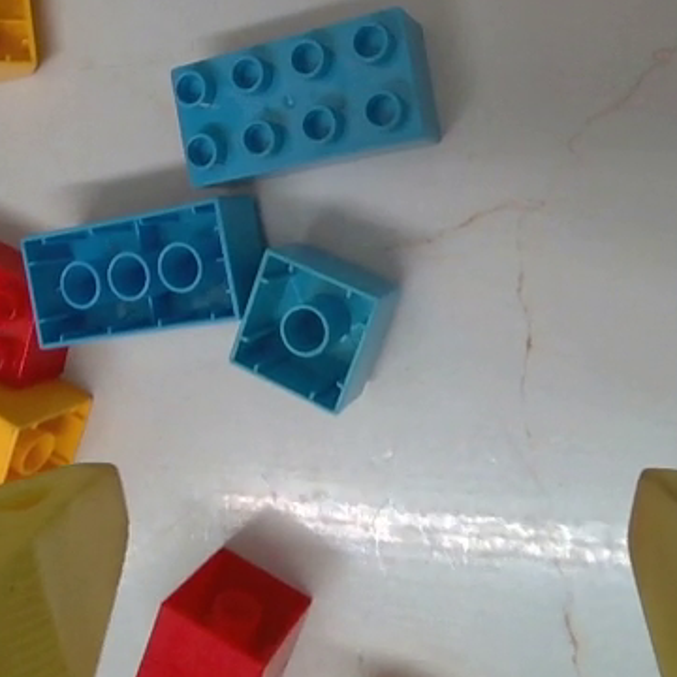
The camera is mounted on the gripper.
### Split the photo with one vertical cut so the blue lego @ (343, 89) and the small blue brick @ (172, 267) land in different parts: is the small blue brick @ (172, 267) in the right or left part?
Left.

### To slide the blue lego @ (343, 89) away from the small blue brick @ (172, 267), which way do I push it, left or right, from the camera's view?
Right.

